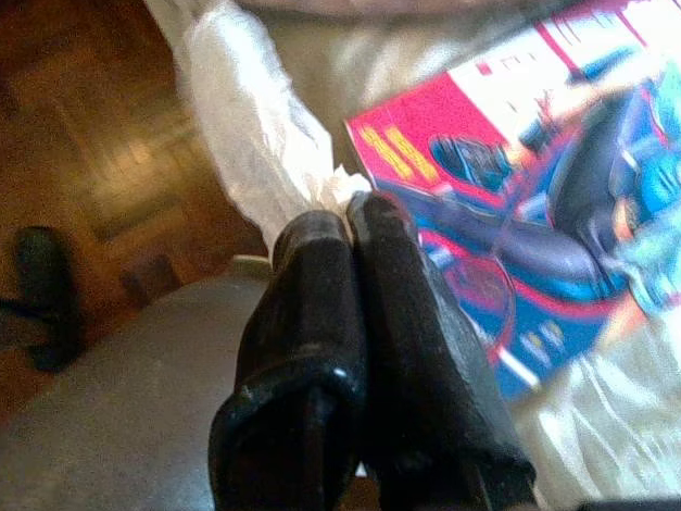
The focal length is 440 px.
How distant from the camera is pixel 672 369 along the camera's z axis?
0.686 ft

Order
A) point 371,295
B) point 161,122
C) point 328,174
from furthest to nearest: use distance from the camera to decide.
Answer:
point 161,122, point 328,174, point 371,295

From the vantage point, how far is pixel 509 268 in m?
0.193

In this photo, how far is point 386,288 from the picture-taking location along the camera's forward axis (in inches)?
2.46

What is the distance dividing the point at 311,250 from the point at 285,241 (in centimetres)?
1.2

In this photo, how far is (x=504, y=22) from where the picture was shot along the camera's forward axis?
0.608 ft

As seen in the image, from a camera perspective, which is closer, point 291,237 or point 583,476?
point 291,237

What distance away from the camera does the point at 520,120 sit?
0.187 metres

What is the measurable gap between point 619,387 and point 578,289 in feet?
0.204

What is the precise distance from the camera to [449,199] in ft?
0.627

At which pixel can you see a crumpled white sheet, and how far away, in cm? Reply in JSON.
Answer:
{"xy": [251, 124], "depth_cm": 11.7}

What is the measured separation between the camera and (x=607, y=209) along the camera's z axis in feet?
0.624

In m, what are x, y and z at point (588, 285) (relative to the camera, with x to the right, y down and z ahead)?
(0.110, 0.013, 0.194)

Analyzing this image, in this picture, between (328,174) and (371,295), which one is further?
(328,174)

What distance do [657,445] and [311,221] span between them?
0.242 meters

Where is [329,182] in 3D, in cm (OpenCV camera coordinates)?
(-0.3, -1.8, 10.6)

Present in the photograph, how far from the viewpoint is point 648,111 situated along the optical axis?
0.187 meters
